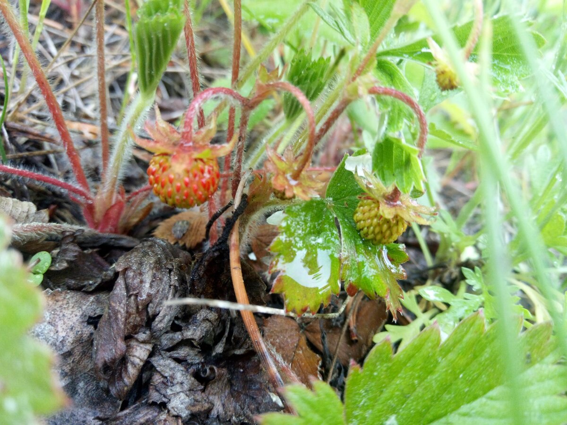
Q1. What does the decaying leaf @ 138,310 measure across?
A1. 13 millimeters

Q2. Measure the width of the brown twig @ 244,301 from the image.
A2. 2 millimeters

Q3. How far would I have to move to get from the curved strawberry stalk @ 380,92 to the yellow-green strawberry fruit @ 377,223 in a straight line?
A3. 23 millimeters

